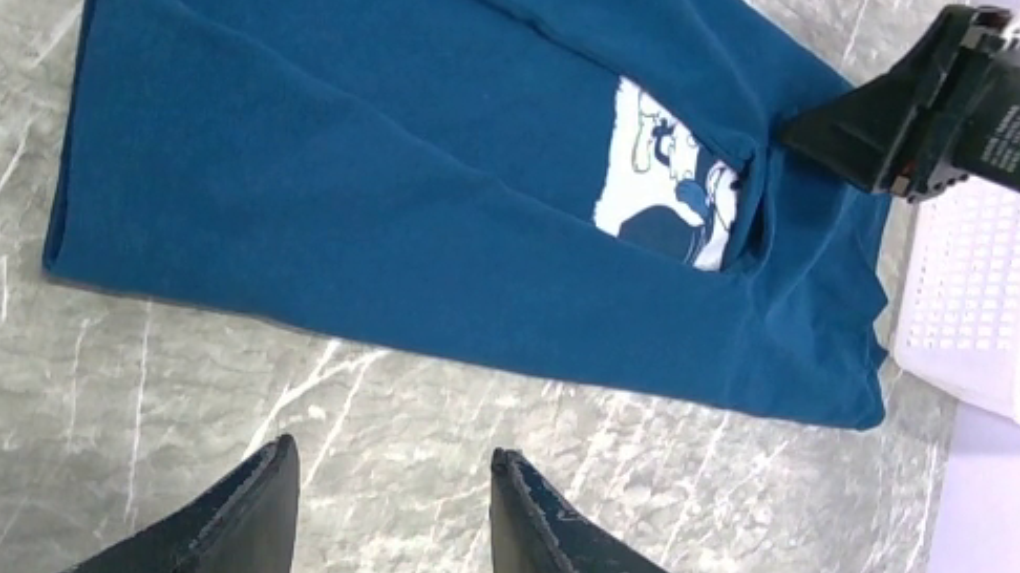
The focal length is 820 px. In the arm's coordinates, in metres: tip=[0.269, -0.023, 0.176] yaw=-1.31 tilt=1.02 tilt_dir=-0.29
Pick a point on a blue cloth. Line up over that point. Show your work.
Blue cloth: pixel (355, 66)
Spot straight below the gripper: (93, 389)
Gap right in the picture ≈ 0.102 m
Gap up in the picture ≈ 0.125 m
Picture right, in the arm's axes = (cos(yaw), sin(yaw)) = (cos(-1.31), sin(-1.31)) = (0.258, -0.966)
Picture up, in the arm's axes = (-sin(yaw), cos(yaw)) = (0.966, 0.258)
Move = gap right × picture right + gap up × picture up = 0.102 × (0.258, -0.966) + 0.125 × (0.966, 0.258) = (0.147, -0.066) m
Goal = tip + move = (0.269, -0.023) + (0.147, -0.066) = (0.416, -0.089) m
Distance to move = √(0.147² + (-0.066)²) = 0.161 m
Lined up before moving (within 0.02 m)? 0.161 ≥ 0.02, so no
